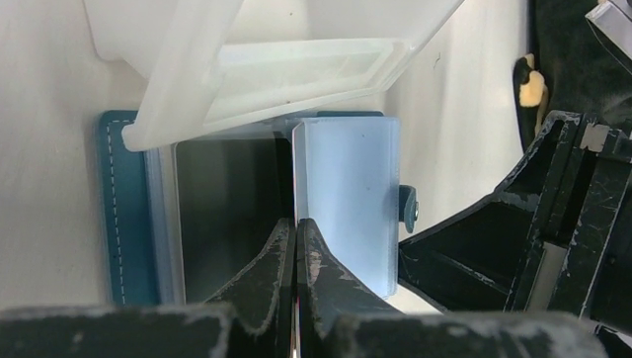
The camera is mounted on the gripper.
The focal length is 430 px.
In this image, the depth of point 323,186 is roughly 0.191 metres.
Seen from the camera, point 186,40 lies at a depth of 0.081 metres.
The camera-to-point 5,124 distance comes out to 0.102 metres.
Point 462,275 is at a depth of 0.203 metres.
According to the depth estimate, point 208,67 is 0.090 metres from the camera.
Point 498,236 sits 0.192 metres from the camera.
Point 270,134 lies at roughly 0.171 metres from the camera.
